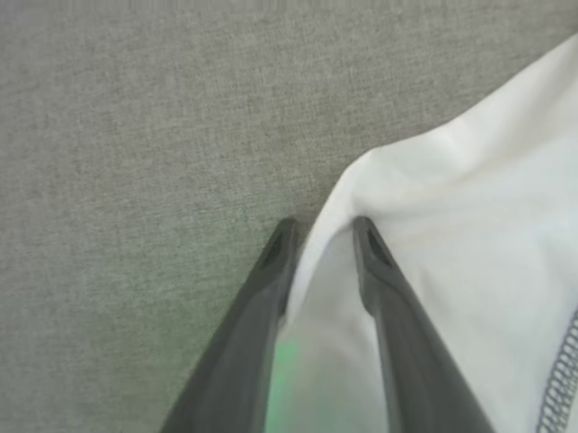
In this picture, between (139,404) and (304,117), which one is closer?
(304,117)

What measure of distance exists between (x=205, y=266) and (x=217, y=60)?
62mm

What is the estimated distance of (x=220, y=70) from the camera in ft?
0.28

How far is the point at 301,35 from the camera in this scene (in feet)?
0.26

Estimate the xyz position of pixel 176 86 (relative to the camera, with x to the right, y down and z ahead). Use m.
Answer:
(-0.034, -0.039, 0.090)

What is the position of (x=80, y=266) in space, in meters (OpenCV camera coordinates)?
(-0.069, 0.016, 0.102)

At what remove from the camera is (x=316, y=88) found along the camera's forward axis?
8.1cm

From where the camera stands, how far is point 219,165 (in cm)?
8.8

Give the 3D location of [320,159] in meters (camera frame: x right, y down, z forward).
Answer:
(0.009, -0.016, 0.083)

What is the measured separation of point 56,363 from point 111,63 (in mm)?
104

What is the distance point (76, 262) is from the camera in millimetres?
103

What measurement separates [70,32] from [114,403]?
127 mm

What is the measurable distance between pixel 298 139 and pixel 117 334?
87mm

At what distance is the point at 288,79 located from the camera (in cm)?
8.2

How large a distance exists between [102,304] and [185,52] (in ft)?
0.28

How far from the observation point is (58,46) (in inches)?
3.90

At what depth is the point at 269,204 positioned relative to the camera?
0.283 ft

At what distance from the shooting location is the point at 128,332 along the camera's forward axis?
0.10m
